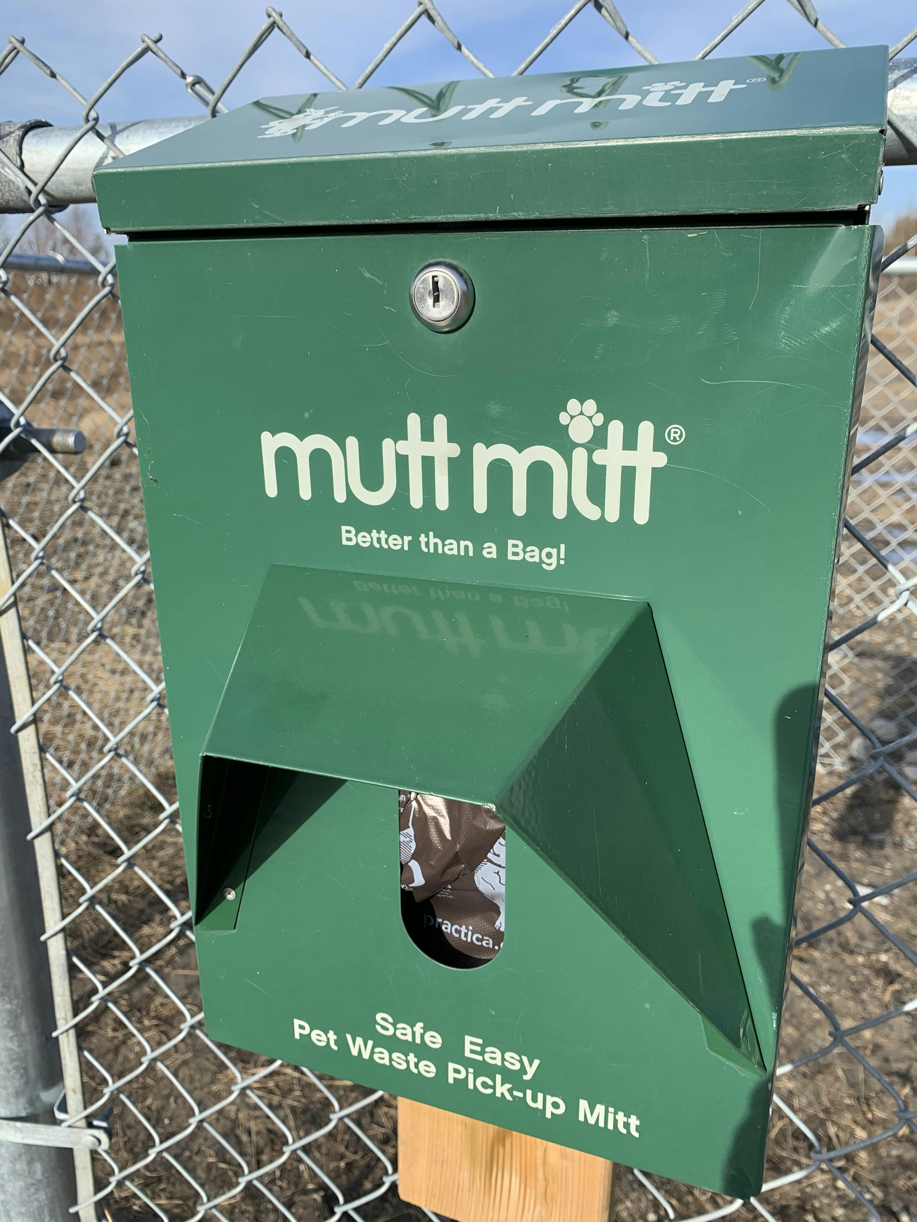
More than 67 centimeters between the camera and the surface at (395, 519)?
No

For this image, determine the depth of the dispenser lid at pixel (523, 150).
About 37.4 centimeters

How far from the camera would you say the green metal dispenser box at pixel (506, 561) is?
About 42.1 centimeters

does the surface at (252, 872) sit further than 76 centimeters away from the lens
No

